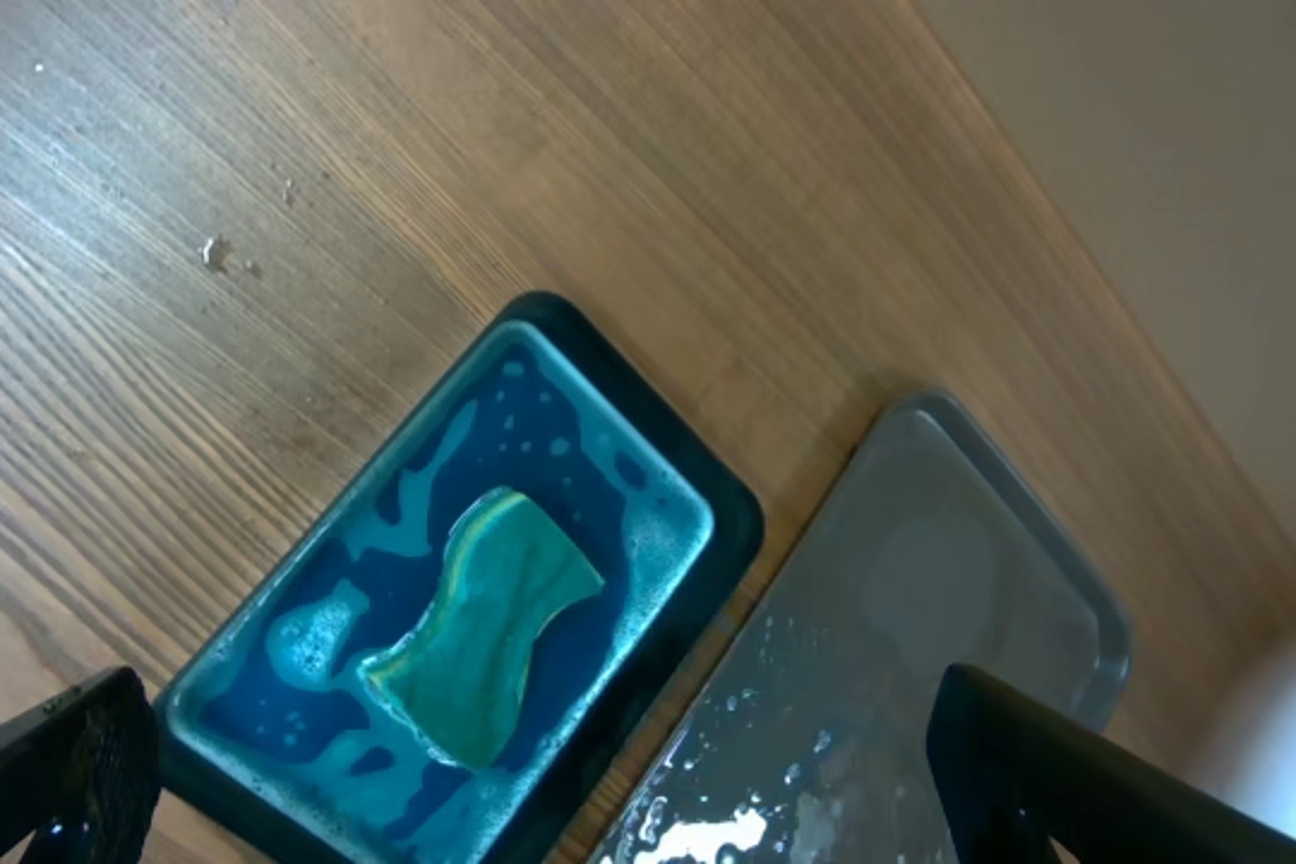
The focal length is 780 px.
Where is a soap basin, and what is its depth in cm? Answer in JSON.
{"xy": [294, 757], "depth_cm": 35.5}
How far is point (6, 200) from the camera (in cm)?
32.5
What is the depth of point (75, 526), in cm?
33.0
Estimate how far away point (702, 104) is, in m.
0.460
